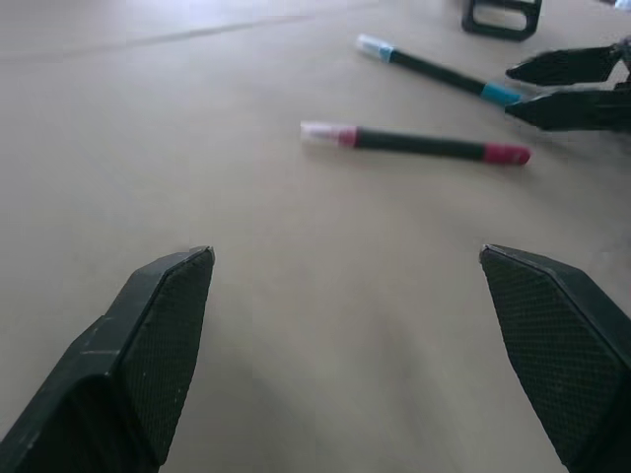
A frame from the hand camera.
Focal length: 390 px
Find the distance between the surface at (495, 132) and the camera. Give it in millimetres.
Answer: 248 millimetres
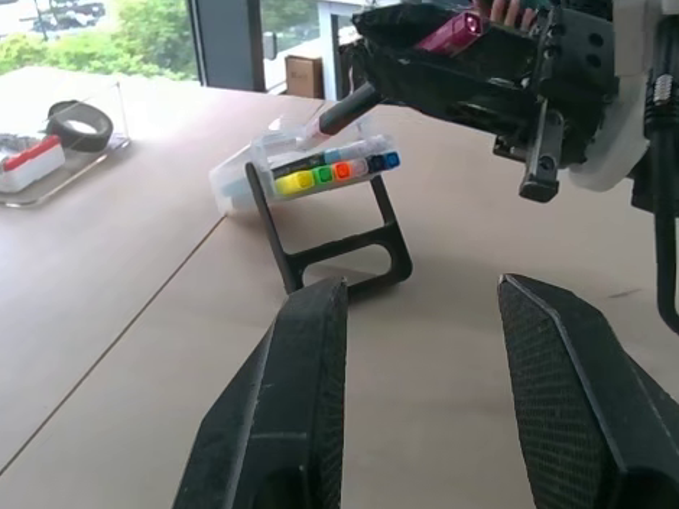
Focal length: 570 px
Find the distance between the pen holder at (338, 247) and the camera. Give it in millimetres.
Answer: 334 millimetres
